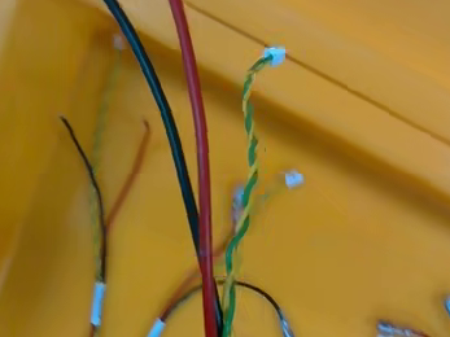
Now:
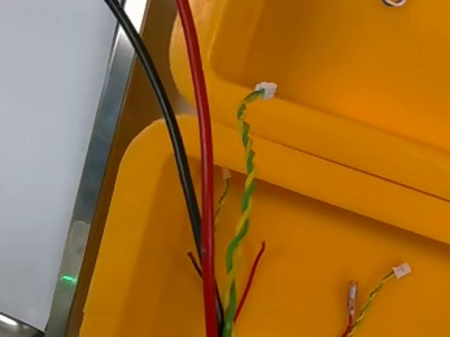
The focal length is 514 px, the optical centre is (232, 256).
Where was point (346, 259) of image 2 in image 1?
[238, 158]
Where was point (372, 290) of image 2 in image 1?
[261, 196]
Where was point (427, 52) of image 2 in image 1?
out of view
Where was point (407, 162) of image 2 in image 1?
[283, 23]
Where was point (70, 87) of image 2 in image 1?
out of view
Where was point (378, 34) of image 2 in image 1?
out of view
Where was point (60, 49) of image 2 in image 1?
out of view
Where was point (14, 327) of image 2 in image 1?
out of view
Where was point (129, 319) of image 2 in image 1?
out of view
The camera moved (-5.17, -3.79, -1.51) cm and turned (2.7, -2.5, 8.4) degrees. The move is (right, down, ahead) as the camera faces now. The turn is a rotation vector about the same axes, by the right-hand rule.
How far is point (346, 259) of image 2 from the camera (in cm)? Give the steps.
In image 1: (238, 158)
Lens distortion: small
Corrected for the turn = (238, 158) rotated by (-2.7, 2.5, -8.4) degrees = (248, 181)
Parallax in x = 248 - 346 = -98 px
Pixels from centre = 248 - 232 = 16 px
Depth = (focal length * move right - pixels from centre * move ahead) / parallax = (514 * (-5.17) - 16 * (-1.51)) / (-98) = (-2657.38 - (-24.16)) / (-98) = -2633.22 / (-98) = 26.9 cm
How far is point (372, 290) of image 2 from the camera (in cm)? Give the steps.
In image 1: (261, 196)
Lens distortion: small
Corrected for the turn = (261, 196) rotated by (-2.7, 2.5, -8.4) degrees = (276, 215)
Parallax in x = 276 - 372 = -96 px
Pixels from centre = 276 - 232 = 44 px
Depth = (focal length * move right - pixels from centre * move ahead) / parallax = (514 * (-5.17) - 44 * (-1.51)) / (-96) = (-2657.38 - (-66.44)) / (-96) = -2590.94 / (-96) = 27.0 cm
